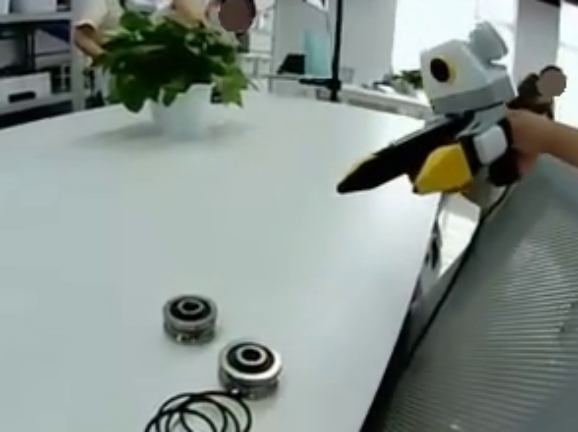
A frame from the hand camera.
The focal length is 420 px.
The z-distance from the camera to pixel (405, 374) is 296 millimetres.
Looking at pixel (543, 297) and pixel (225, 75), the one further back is pixel (225, 75).
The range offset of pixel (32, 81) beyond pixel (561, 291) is 2018 millimetres.
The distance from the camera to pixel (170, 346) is 279 millimetres.
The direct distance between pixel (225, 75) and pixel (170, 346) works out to 730 millimetres.
